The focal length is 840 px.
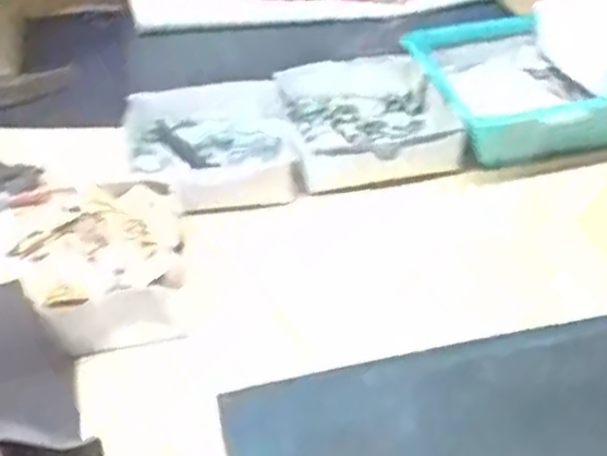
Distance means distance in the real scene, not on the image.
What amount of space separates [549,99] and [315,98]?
0.21 metres

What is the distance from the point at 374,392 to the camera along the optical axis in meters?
0.46

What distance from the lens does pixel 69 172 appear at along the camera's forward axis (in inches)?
27.26

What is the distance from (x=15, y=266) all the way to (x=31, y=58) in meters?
0.37

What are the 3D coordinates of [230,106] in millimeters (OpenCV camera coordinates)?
(-63, -105, 728)

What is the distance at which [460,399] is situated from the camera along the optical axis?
1.477ft

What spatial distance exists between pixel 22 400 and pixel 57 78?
42.6 cm

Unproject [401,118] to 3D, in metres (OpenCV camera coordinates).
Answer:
(0.086, -0.096, 0.732)

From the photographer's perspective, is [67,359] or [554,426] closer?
[554,426]

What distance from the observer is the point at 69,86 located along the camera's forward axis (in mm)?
811

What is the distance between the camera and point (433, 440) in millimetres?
433

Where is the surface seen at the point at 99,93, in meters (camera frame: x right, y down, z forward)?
(-0.193, -0.128, 0.805)

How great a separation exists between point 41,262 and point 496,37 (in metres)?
0.45

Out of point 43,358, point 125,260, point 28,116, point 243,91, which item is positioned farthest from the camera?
point 28,116

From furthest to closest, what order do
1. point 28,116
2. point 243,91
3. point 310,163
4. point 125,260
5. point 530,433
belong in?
point 28,116 → point 243,91 → point 310,163 → point 125,260 → point 530,433

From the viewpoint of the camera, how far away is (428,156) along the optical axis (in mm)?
661

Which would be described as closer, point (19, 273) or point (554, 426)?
point (554, 426)

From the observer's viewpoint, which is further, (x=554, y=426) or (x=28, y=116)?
(x=28, y=116)

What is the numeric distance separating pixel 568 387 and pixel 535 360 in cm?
2.4

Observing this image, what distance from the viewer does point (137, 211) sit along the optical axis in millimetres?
597

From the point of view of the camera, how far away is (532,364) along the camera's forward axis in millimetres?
466

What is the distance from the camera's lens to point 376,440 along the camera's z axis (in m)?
0.43

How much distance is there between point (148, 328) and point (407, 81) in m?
0.35
